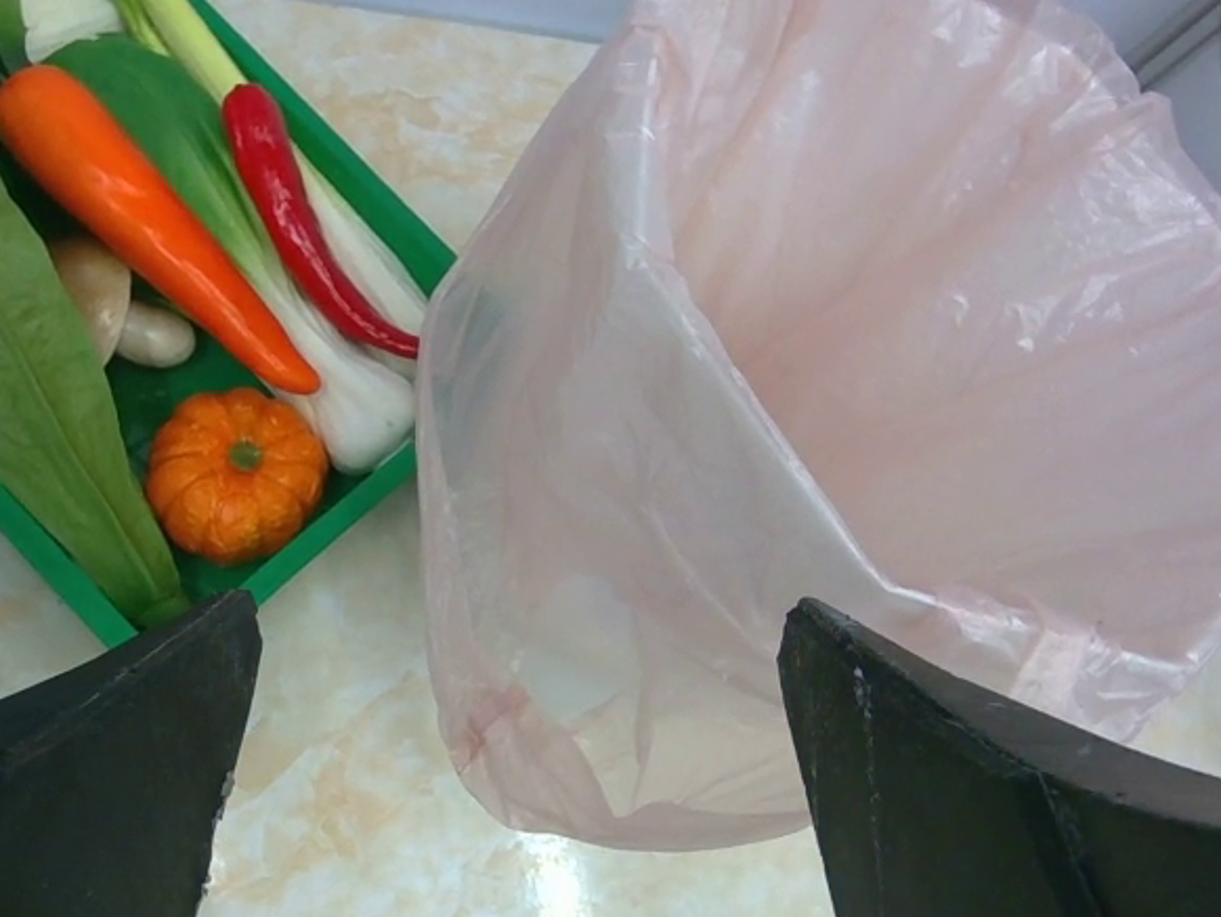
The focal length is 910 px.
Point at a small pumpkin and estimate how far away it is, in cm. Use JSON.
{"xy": [238, 456], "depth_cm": 39.0}
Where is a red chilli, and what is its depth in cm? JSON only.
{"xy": [263, 152], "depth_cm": 41.1}
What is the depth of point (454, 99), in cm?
58.4
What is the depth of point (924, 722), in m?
0.095
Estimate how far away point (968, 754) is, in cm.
8.6
